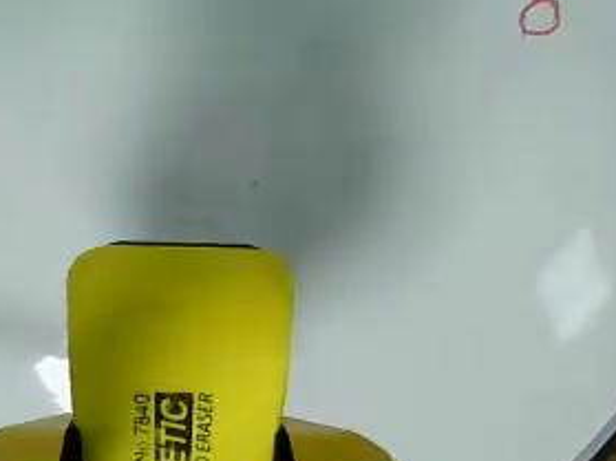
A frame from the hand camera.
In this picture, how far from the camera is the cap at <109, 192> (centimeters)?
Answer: I'd need a view that shows the cap, and this one doesn't.
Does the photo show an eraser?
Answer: Yes.
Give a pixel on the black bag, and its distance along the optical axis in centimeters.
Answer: There isn't a black bag in this view.
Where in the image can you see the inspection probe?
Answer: I'd need a view that shows the inspection probe, and this one doesn't.
